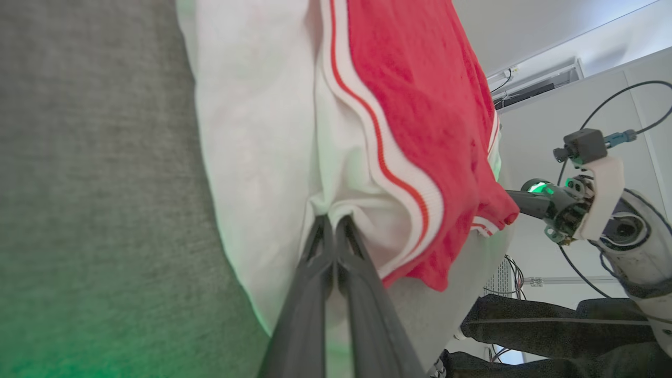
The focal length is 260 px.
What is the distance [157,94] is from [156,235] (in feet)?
0.117

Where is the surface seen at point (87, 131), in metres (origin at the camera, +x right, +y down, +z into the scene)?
(-0.055, -0.011, 0.055)

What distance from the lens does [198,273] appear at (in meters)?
0.070

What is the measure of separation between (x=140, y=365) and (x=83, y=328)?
16 millimetres

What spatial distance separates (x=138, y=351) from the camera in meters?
0.061

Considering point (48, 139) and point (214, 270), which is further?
point (214, 270)

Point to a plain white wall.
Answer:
(541, 157)

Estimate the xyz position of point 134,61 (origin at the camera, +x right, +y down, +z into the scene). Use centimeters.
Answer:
(-4.9, -3.0, 6.2)

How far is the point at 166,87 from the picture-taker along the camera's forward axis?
66 mm

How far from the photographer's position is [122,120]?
0.059 m

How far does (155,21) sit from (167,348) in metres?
0.085

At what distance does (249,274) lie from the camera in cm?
7.8

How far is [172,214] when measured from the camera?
6.6 centimetres

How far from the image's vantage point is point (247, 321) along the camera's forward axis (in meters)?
0.079

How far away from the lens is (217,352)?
0.240ft
